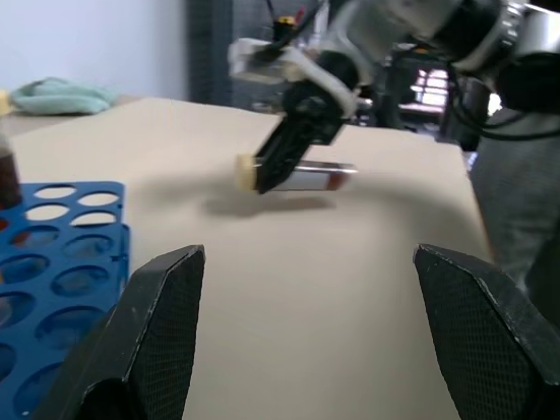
- less depth (the spot at pixel column 509, row 92 vs the spot at pixel column 520, row 255): the spot at pixel column 509, row 92
- Euclidean distance the spot at pixel column 292, row 180 to the spot at pixel column 430, row 280: 29.2 centimetres
- proximity winner the spot at pixel column 296, row 204 vs the spot at pixel column 430, row 280: the spot at pixel column 430, row 280
- the spot at pixel column 238, row 212 camera depth: 37.4 centimetres
- the spot at pixel column 524, row 307 z-depth: 6.8 centimetres
- the spot at pixel column 292, row 180 depth from viewpoint: 38.1 centimetres
